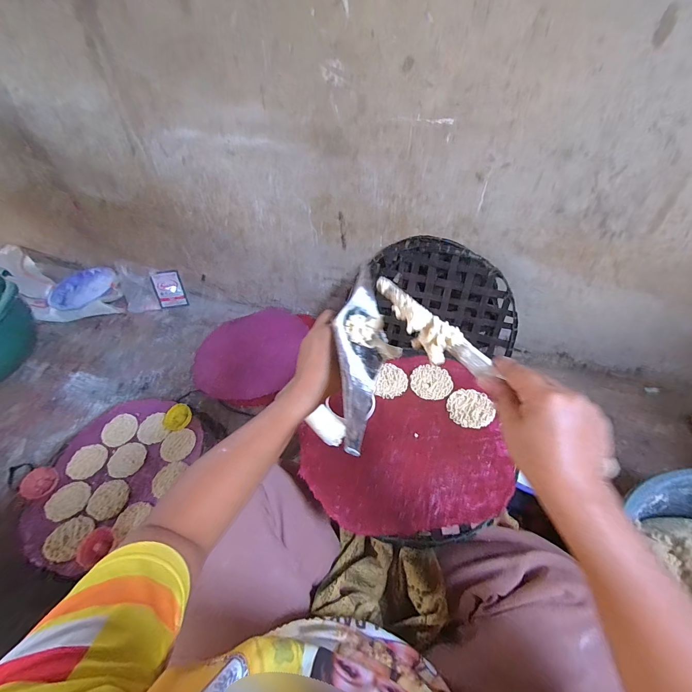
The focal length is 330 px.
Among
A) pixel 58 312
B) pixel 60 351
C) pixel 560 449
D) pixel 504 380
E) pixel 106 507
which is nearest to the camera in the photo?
pixel 560 449

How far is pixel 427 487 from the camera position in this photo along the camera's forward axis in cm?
48.4

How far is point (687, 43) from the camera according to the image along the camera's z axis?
450mm

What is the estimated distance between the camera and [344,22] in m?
0.549

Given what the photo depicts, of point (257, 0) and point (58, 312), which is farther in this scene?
point (58, 312)

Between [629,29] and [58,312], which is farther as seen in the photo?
[58,312]

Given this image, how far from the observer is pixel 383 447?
53.5cm

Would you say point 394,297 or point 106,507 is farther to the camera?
point 106,507

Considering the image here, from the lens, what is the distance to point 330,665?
0.929 ft

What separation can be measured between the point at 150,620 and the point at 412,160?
76.3cm

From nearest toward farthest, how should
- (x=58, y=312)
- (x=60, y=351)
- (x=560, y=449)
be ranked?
(x=560, y=449) < (x=60, y=351) < (x=58, y=312)

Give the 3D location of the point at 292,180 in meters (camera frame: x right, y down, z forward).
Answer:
(-0.126, -0.391, 0.768)

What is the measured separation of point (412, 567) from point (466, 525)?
0.329 feet

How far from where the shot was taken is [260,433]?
1.143ft

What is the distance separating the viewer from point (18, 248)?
1329 millimetres

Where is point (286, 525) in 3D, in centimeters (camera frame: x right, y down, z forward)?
(-9.1, 27.2, 49.5)

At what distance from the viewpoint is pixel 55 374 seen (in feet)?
3.141

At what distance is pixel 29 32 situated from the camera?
72.4 cm

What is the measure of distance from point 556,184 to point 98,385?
3.976 feet

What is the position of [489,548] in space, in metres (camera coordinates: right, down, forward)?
(0.201, 0.285, 0.456)

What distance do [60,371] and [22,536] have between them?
1.665 ft

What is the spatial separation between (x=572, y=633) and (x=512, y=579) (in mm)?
71

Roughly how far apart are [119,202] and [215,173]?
411 millimetres
